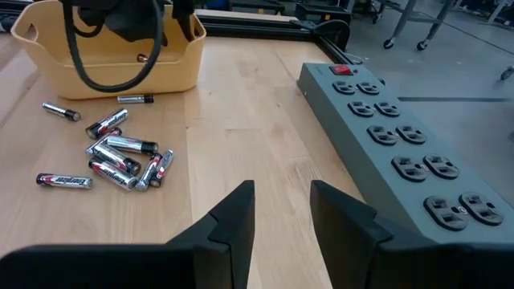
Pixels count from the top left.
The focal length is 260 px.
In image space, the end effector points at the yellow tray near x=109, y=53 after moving up.
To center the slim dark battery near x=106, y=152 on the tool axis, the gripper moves 16 cm to the left and 4 cm down.
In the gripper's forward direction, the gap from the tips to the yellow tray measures 33 cm.
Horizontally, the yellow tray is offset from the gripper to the left.
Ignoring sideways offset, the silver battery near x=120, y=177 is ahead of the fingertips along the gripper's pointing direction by 11 cm.
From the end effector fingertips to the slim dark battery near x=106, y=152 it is 21 cm.
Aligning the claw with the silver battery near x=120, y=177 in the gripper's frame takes 13 cm to the left and 5 cm down.
